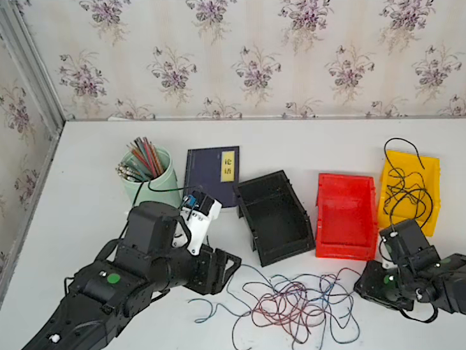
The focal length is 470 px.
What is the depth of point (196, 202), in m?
0.70
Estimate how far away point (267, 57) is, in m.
1.15
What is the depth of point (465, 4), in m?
1.04
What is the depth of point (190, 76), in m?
1.18
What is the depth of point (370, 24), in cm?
107.9
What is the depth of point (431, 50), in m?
1.13
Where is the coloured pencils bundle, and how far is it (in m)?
(141, 160), 0.978 m
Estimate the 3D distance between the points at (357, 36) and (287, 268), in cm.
56.0
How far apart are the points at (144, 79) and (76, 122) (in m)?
0.23
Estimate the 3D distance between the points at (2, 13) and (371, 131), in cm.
92.8
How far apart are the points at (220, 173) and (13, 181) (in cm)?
47.4
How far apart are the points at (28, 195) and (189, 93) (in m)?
0.47
